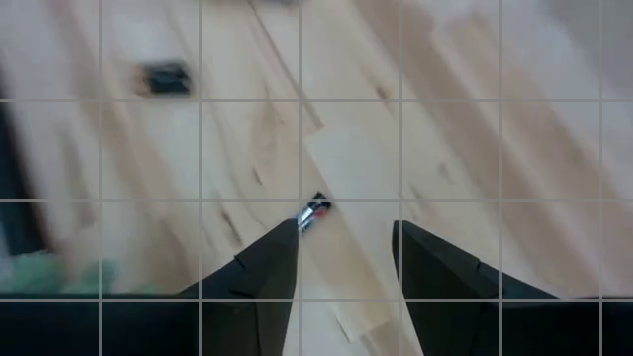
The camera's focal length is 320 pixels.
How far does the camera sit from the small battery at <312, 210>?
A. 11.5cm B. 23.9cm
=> B.
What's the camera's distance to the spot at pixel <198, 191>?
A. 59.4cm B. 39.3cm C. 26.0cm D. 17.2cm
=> C.
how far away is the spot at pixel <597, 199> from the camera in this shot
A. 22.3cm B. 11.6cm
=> A.
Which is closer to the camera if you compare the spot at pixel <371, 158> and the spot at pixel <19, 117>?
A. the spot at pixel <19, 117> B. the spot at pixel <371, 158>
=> B.
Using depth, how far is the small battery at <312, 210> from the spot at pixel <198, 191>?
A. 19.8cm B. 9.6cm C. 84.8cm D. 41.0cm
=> B.
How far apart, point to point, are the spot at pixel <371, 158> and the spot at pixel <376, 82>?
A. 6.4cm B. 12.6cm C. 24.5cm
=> A.
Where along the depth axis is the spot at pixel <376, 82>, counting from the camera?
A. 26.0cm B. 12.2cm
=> A.
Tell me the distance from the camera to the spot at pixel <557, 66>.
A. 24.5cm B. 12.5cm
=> A.
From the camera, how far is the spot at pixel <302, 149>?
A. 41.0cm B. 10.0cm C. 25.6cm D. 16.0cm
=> C.
